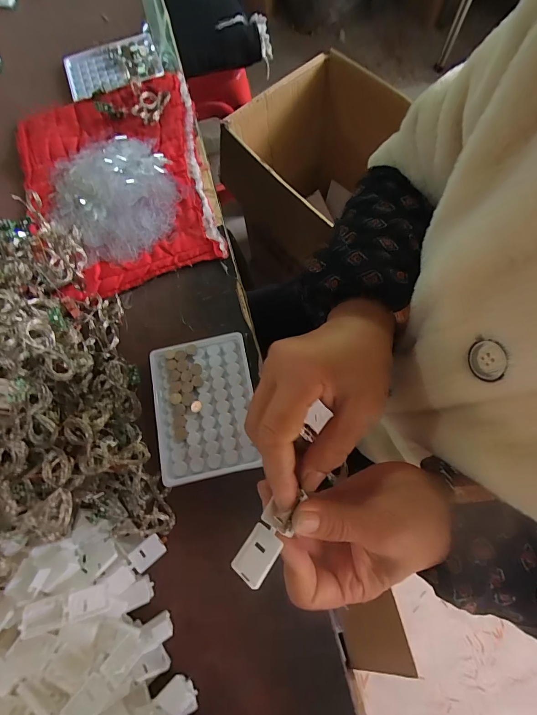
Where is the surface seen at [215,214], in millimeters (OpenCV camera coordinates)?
(-62, -169, 405)

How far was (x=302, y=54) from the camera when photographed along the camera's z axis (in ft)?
5.236

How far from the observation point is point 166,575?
0.981ft

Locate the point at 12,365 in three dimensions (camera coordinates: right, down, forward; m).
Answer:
(-0.201, 0.007, 0.269)

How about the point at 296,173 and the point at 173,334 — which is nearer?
the point at 173,334

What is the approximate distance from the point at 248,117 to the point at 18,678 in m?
0.957

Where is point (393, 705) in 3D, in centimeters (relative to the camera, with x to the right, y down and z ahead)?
(30.2, 84.3, 83.1)

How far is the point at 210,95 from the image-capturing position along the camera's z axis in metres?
0.892

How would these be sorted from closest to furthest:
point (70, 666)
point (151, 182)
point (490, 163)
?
1. point (490, 163)
2. point (70, 666)
3. point (151, 182)

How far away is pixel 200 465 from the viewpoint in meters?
0.310

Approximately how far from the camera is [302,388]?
186 mm

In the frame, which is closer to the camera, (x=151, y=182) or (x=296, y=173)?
(x=151, y=182)

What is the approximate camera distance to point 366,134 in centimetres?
118.5

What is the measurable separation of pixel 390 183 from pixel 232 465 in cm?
28.2

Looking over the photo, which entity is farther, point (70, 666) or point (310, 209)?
point (310, 209)

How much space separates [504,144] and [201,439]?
0.988 ft

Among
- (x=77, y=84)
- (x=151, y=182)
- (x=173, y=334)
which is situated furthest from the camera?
(x=77, y=84)

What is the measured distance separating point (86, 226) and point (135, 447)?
27.1cm

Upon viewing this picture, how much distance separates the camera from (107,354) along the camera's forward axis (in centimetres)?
34.3

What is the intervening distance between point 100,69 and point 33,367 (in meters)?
0.481

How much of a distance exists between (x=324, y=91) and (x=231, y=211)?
0.555 metres

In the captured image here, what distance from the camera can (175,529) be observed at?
1.011ft

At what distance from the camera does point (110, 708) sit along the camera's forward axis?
23.8cm
